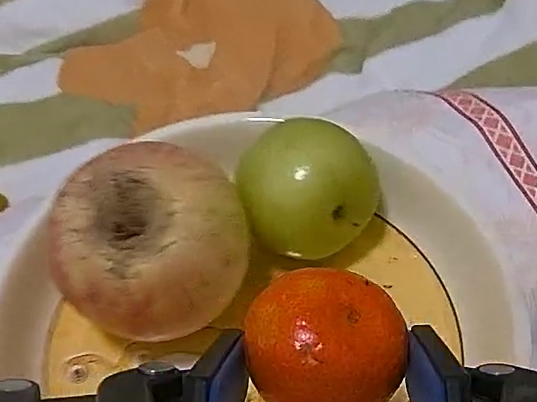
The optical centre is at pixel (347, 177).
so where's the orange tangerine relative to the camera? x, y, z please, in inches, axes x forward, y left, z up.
5.2, 0.0, -1.2

